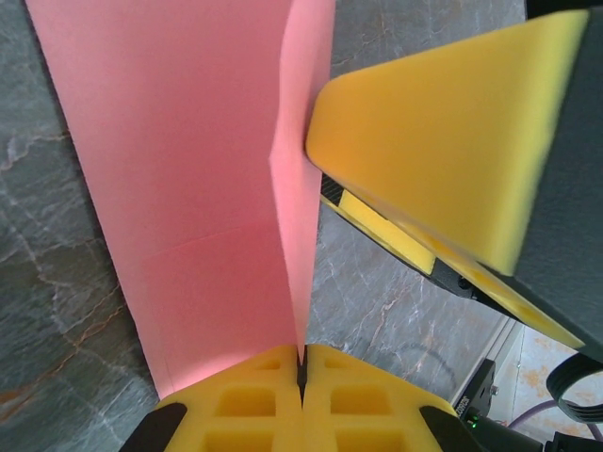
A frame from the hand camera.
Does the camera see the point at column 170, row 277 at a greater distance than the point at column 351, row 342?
No
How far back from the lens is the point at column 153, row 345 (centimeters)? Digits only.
9.2
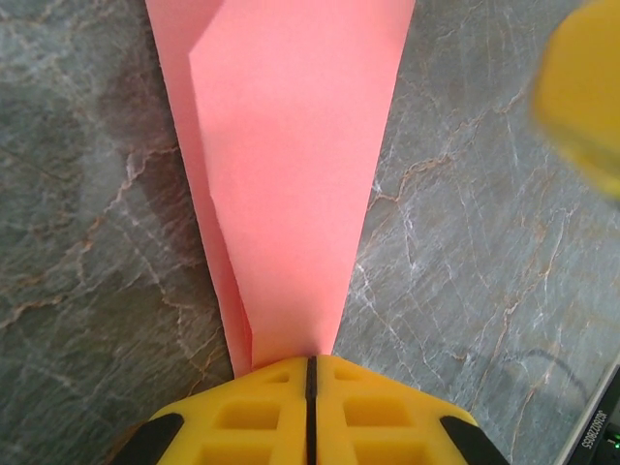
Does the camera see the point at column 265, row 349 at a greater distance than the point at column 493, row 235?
No
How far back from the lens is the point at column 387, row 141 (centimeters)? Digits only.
10.6
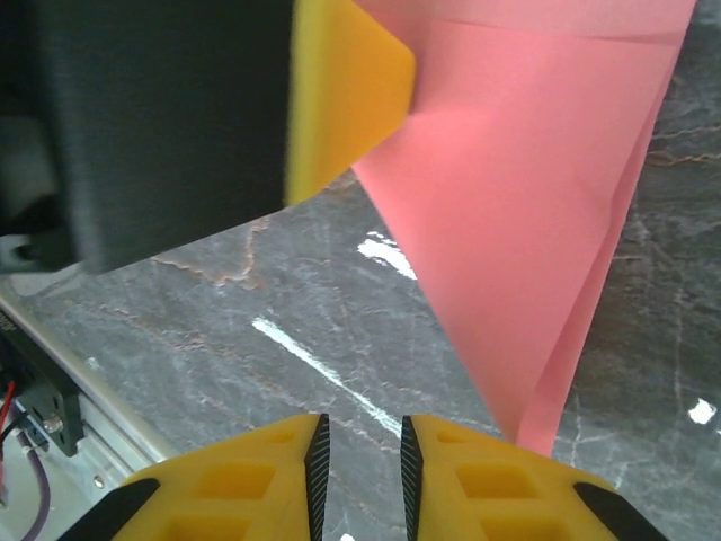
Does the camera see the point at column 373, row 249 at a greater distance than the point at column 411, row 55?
Yes
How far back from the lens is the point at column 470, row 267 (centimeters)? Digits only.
10.3
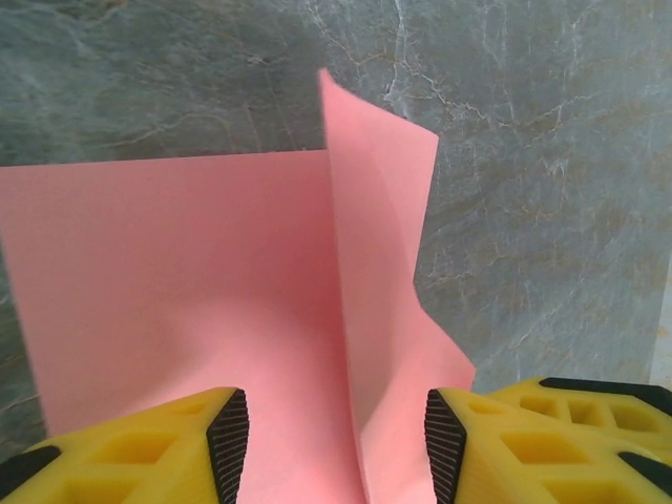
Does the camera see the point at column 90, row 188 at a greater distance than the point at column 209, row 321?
No
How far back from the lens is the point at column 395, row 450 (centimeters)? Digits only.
16.3
